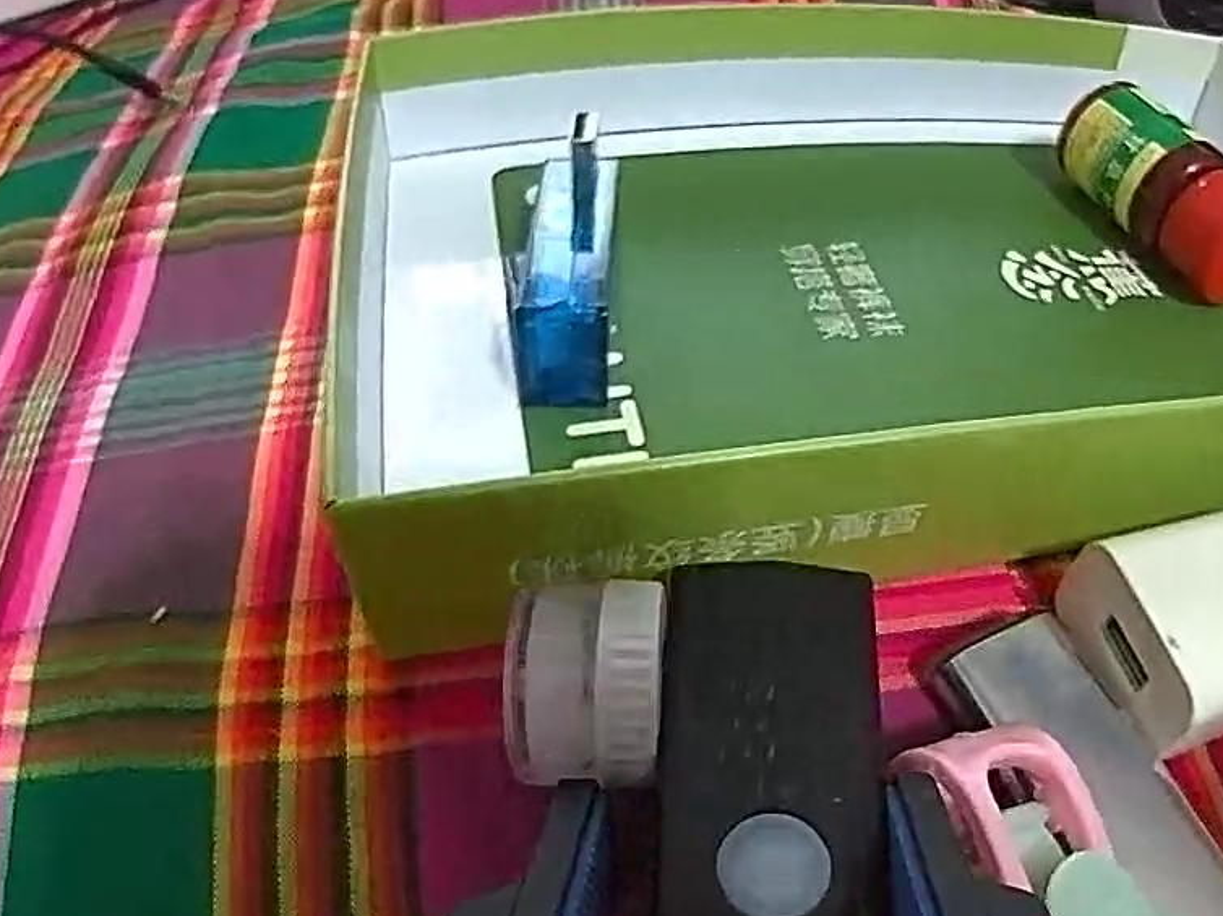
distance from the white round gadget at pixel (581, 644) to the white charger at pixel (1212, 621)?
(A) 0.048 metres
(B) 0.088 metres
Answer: (B) 0.088 metres
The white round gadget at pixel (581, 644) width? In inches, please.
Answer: 0.7 inches
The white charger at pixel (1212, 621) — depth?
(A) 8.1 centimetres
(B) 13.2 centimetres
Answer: (B) 13.2 centimetres
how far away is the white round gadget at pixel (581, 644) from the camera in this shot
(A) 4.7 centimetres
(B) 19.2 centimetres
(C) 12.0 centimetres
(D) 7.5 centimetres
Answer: (C) 12.0 centimetres
